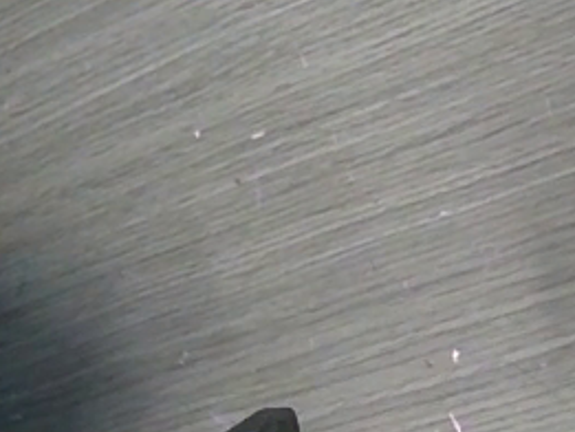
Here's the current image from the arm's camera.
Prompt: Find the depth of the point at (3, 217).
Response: around 0.353 metres

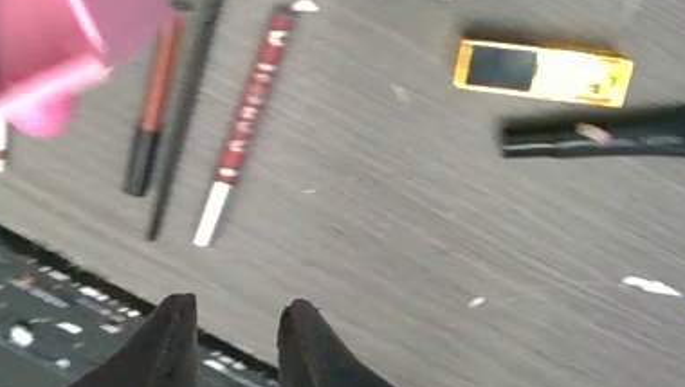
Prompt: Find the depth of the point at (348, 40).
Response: around 0.393 metres

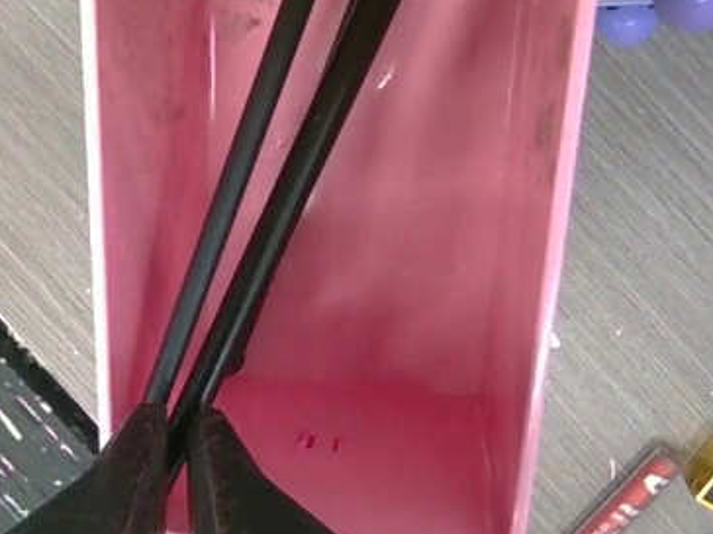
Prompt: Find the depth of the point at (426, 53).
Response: around 0.192 metres

